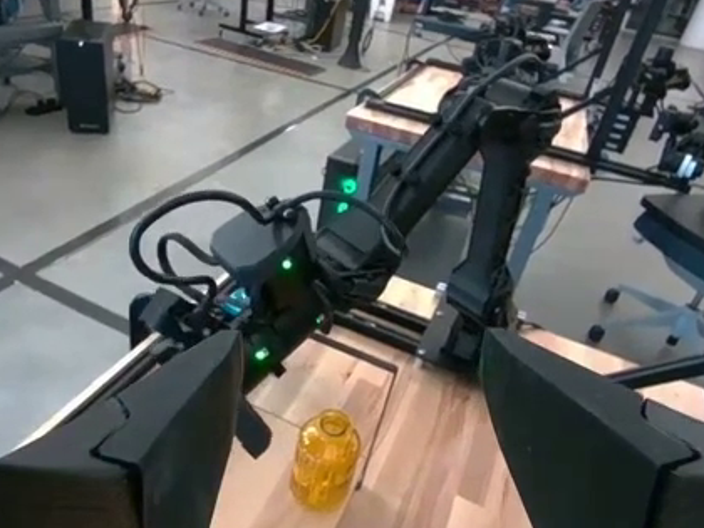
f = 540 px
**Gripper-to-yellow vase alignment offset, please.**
Left by 0.003 m; down by 0.276 m.

